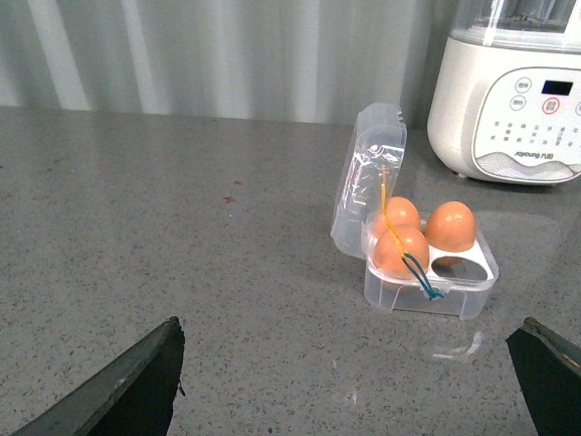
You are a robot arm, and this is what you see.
**Question:** What's the sideways correction so the jaws line up with the egg @ column 402, row 211? Tell me briefly.
**Answer:** Roughly 6.8 cm right.

**Question:** Robot, how far forward along the tool axis is the egg @ column 402, row 211 from your fingertips? Tell me briefly.
**Answer:** Approx. 22.6 cm.

